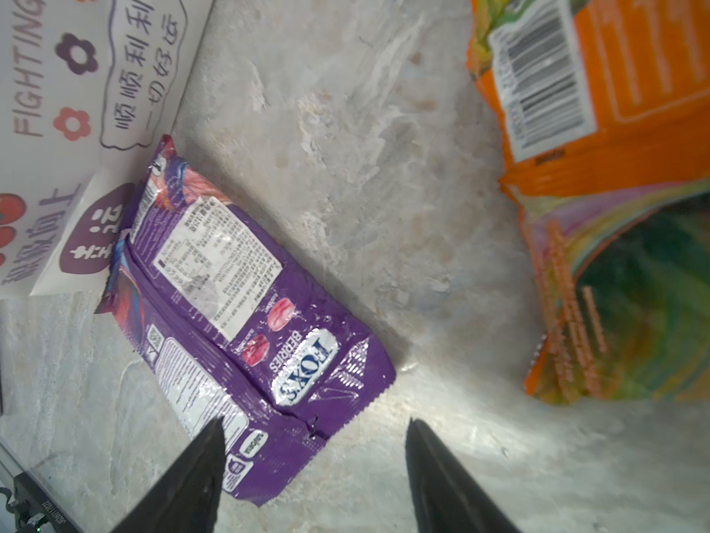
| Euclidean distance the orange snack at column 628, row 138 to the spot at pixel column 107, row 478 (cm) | 39 |
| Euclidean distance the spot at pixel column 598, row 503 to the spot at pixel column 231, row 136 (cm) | 22 |
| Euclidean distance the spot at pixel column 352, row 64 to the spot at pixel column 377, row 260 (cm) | 8 |
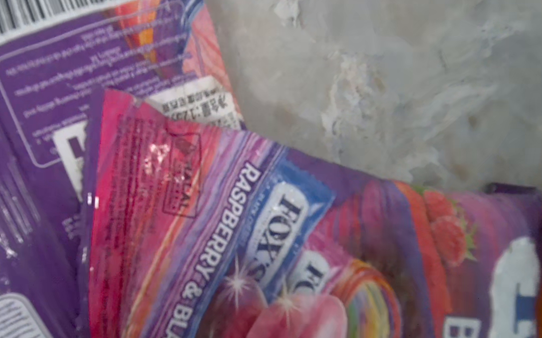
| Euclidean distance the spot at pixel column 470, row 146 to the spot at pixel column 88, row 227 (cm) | 14 |
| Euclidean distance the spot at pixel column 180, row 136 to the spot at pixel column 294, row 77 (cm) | 5 |
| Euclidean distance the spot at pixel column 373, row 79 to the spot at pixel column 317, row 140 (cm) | 3 |
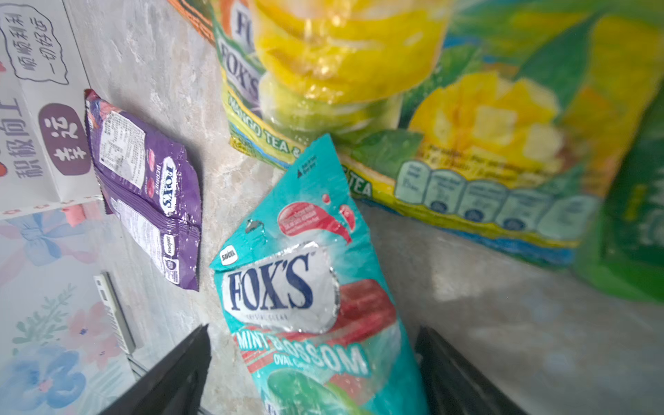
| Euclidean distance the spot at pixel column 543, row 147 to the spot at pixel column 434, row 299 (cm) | 7 |
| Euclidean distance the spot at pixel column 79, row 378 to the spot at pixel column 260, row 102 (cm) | 80 |
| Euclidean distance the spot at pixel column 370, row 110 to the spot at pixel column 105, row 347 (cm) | 82 |
